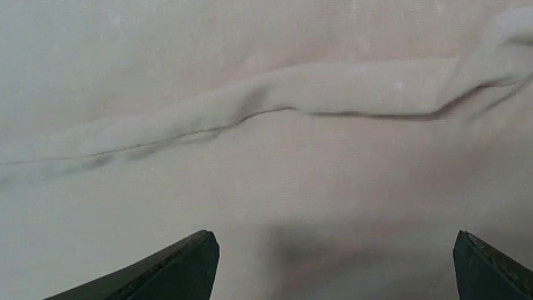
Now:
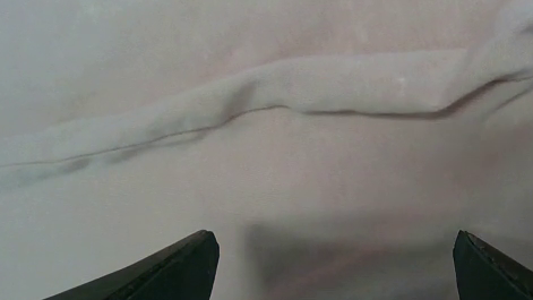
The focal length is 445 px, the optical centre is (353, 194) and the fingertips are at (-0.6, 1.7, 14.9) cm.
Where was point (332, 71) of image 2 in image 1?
[336, 77]
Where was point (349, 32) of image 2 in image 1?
[352, 42]
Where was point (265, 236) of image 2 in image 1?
[274, 228]
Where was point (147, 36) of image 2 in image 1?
[167, 44]
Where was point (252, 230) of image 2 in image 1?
[263, 222]
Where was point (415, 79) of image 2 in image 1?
[411, 85]
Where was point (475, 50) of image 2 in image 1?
[464, 59]
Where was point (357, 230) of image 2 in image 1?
[359, 223]
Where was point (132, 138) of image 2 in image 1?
[152, 137]
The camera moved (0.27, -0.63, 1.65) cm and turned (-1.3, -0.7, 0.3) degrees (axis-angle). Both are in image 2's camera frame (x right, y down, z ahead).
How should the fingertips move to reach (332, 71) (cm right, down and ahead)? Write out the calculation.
Match in image 1: (336, 77)
Lens distortion: small
Corrected for the turn = (336, 77) rotated by (1.3, 0.7, -0.3) degrees = (341, 66)
Disparity in x = 341 - 332 = 9 px, too small to triangulate
Estimated depth ~ 15.8 cm
Right of the camera = (x - centre x) * depth / focal length = (332 - 353) * 15.8 / 445 = -0.7 cm
Down from the camera = (y - centre y) * depth / focal length = (71 - 194) * 15.8 / 445 = -4.4 cm
From the fingertips = (right, down, depth) - fingertips = (-0.7, -4.4, 15.8) - (-0.6, 1.7, 14.9) = (-0.1, -6.1, 0.9) cm
Between the fingers? no
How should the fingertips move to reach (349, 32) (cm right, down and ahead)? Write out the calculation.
Match in image 1: (352, 42)
Lens distortion: small
Corrected for the turn = (352, 42) rotated by (1.3, 0.7, -0.3) degrees = (357, 31)
Disparity in x = 357 - 349 = 8 px, too small to triangulate
Estimated depth ~ 15.5 cm
Right of the camera = (x - centre x) * depth / focal length = (349 - 353) * 15.5 / 445 = -0.1 cm
Down from the camera = (y - centre y) * depth / focal length = (32 - 194) * 15.5 / 445 = -5.6 cm
From the fingertips = (right, down, depth) - fingertips = (-0.1, -5.6, 15.5) - (-0.6, 1.7, 14.9) = (0.5, -7.3, 0.6) cm
Between the fingers? no
